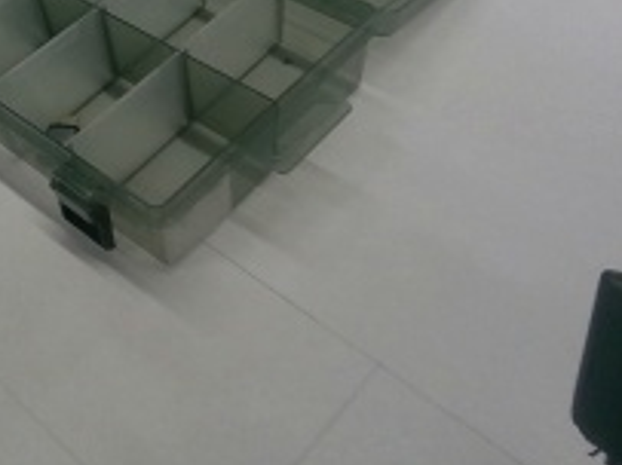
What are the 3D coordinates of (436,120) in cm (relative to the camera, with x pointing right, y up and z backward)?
(5.2, 4.8, -30.3)

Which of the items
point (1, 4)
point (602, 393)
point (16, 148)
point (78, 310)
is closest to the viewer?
point (602, 393)

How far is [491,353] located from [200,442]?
10.4cm

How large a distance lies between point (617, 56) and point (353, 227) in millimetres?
151

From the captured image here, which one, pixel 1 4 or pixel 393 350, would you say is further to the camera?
pixel 1 4

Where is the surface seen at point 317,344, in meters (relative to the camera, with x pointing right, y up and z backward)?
(0.001, -0.040, -0.242)

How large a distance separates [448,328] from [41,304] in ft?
0.50

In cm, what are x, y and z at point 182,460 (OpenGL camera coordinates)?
(-4.3, -7.6, -21.5)

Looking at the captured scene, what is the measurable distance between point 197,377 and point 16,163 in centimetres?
13.3

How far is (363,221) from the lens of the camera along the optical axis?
0.891 feet

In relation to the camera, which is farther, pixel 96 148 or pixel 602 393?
pixel 96 148

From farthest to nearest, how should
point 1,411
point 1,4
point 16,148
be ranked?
point 1,4
point 16,148
point 1,411

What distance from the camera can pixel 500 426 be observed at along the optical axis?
229mm

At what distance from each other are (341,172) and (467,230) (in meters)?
0.05

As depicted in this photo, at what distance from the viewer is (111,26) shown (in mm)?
281

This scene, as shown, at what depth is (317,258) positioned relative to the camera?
0.26m

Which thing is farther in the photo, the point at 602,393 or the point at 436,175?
the point at 436,175

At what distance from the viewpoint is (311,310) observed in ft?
0.81

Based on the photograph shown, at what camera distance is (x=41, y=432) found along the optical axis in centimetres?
21.6

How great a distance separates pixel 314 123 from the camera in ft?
0.89

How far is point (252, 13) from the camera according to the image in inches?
11.50

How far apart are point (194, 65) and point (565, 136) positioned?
6.13 inches

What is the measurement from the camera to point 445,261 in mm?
263
